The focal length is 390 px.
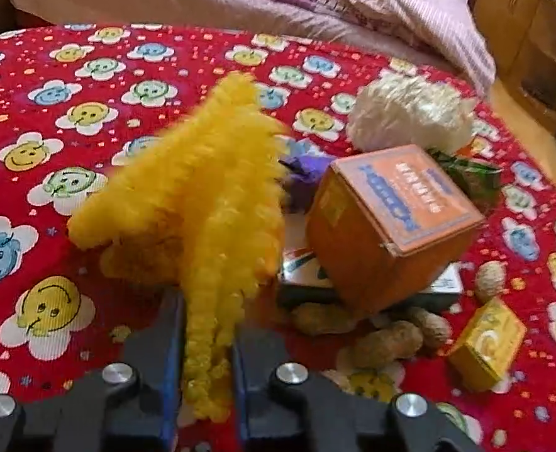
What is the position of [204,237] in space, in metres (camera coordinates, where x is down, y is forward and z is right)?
(0.003, 0.106, -0.020)

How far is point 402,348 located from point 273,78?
9.59 inches

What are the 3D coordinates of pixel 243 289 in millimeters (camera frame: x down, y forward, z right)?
(18, 107, -10)

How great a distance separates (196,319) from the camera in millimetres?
99

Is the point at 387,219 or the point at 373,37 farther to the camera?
the point at 373,37

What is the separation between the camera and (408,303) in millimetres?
168

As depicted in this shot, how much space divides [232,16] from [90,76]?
2.615 feet

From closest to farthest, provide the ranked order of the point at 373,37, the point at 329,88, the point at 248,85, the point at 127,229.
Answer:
1. the point at 127,229
2. the point at 248,85
3. the point at 329,88
4. the point at 373,37

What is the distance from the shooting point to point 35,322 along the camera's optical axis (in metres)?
0.132

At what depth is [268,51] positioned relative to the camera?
0.348 meters

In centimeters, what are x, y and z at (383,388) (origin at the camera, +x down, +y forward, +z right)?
(6.8, 15.0, 4.7)

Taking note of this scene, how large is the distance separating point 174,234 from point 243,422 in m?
0.067

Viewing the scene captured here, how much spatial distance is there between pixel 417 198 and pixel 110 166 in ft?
0.527

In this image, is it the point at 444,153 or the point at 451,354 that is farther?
the point at 444,153

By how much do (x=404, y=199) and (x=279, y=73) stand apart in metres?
0.230

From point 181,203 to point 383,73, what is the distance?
1.105ft

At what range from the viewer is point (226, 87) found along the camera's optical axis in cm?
13.3

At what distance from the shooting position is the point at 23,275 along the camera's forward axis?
0.468 feet

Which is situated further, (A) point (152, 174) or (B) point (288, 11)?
(B) point (288, 11)

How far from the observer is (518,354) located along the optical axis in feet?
0.577

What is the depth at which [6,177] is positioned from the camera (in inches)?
6.84

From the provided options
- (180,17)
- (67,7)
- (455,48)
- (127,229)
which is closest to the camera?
(127,229)

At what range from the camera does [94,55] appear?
28.7 cm
